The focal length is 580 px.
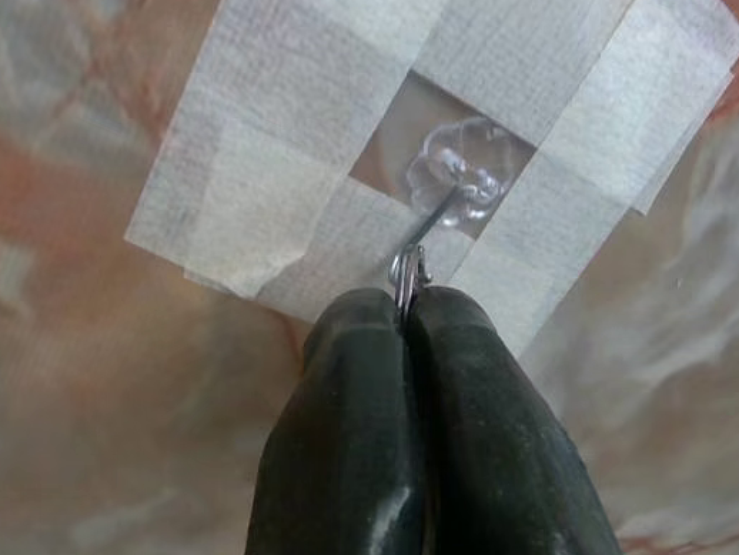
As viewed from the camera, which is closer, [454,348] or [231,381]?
[454,348]

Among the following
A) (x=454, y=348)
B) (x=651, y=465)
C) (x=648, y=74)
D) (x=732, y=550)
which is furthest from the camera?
(x=732, y=550)

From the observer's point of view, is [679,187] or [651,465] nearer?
[679,187]

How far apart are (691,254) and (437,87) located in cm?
8.2

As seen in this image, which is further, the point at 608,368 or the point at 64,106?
the point at 608,368

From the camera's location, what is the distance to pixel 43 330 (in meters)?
0.106

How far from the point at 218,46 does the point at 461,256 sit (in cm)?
6.3

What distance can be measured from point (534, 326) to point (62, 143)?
0.106 meters

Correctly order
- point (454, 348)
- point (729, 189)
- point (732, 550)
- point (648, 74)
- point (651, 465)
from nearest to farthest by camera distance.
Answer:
point (454, 348) < point (648, 74) < point (729, 189) < point (651, 465) < point (732, 550)

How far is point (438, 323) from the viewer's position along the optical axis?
0.295 ft

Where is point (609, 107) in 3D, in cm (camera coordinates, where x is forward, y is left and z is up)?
(11.6, -4.8, 3.4)

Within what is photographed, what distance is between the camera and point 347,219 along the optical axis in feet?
0.367

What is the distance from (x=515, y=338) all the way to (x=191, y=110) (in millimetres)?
89

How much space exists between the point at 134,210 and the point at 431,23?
0.198ft

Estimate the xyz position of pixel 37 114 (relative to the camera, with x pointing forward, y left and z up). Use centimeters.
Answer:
(8.8, 5.2, 2.5)

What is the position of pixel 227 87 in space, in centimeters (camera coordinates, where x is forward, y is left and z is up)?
(9.4, 2.3, 3.1)

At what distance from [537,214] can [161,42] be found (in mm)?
80

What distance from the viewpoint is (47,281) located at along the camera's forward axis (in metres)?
0.101

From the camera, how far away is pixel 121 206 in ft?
0.322

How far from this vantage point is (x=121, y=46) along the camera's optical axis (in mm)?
86

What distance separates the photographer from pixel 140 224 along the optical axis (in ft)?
0.330

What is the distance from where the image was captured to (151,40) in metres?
0.087

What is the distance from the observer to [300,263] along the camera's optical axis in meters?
0.114
